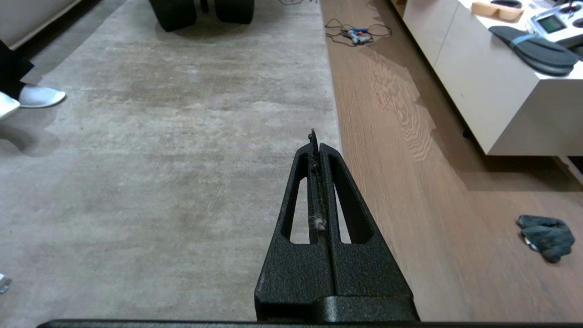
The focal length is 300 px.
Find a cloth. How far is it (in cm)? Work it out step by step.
Position in the image: (546, 237)
Endpoints: (533, 249), (557, 218)
Apparent span = √((557 − 533)² + (249 − 218)²) = 39 px
True span ≈ 11.5 cm
Distance from the camera = focal length × true span / apparent span = 300 × 11.5 / 39 = 88.5 cm
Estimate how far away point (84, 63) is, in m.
1.545
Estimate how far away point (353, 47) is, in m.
1.738
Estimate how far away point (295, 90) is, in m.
1.422
